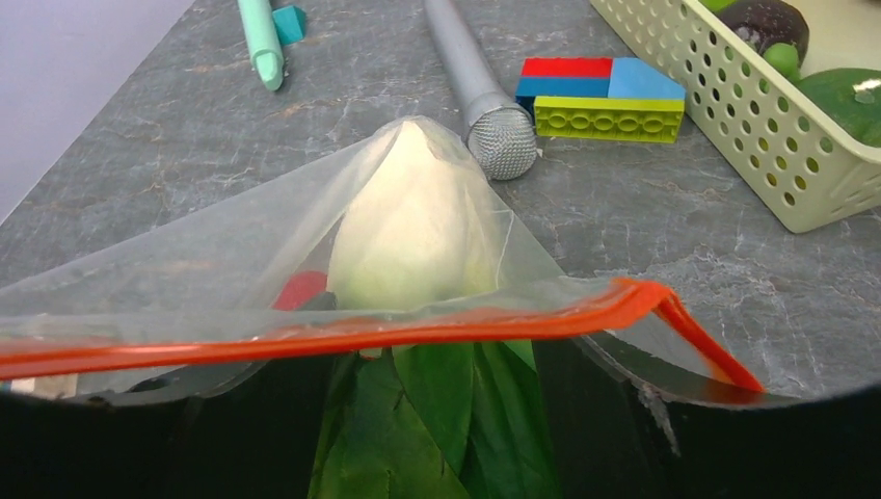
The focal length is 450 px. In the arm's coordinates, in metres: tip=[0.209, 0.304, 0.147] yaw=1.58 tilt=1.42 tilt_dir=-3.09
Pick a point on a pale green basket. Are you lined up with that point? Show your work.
Pale green basket: pixel (811, 172)
Spot straight below the gripper: (465, 346)
Offset right in the picture ≈ 0.175 m
Offset up in the picture ≈ 0.085 m
Picture right, in the arm's axes = (cos(yaw), sin(yaw)) = (cos(1.58), sin(1.58)) = (-0.009, 1.000)
Picture up, in the arm's axes = (-sin(yaw), cos(yaw)) = (-1.000, -0.009)
Move = offset right × picture right + offset up × picture up = 0.175 × (-0.009, 1.000) + 0.085 × (-1.000, -0.009) = (-0.087, 0.174) m
New position = tip + move = (0.209, 0.304) + (-0.087, 0.174) = (0.122, 0.478) m
Length of the move = √((-0.087)² + 0.174²) = 0.195 m
Lined up (within 0.02 m)? 0.195 ≥ 0.02, so no
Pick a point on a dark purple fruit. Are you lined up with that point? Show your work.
Dark purple fruit: pixel (766, 21)
Spot straight below the gripper: (465, 346)
Offset right in the picture ≈ 0.184 m
Offset up in the picture ≈ 0.187 m
Picture right, in the arm's axes = (cos(yaw), sin(yaw)) = (cos(1.58), sin(1.58)) = (-0.009, 1.000)
Picture up, in the arm's axes = (-sin(yaw), cos(yaw)) = (-1.000, -0.009)
Move = offset right × picture right + offset up × picture up = 0.184 × (-0.009, 1.000) + 0.187 × (-1.000, -0.009) = (-0.189, 0.182) m
New position = tip + move = (0.209, 0.304) + (-0.189, 0.182) = (0.020, 0.486) m
Length of the move = √((-0.189)² + 0.182²) = 0.262 m
Lined up (within 0.02 m)? 0.262 ≥ 0.02, so no
